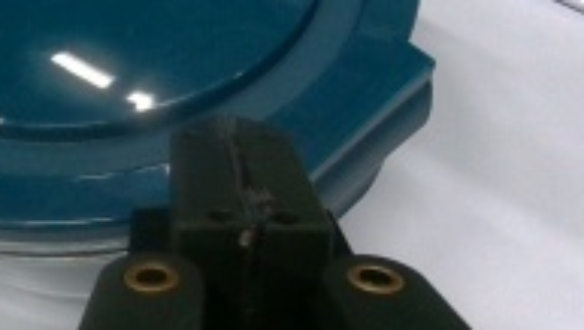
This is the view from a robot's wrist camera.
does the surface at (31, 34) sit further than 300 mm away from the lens no
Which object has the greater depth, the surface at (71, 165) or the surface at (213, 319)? the surface at (71, 165)
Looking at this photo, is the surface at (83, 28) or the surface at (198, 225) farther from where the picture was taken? the surface at (83, 28)
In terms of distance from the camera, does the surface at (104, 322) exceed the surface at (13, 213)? no
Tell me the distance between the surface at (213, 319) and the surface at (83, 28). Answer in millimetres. 70 mm
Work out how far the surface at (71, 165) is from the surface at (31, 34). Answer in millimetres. 35 mm
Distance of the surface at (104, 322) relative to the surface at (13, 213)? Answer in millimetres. 37 mm
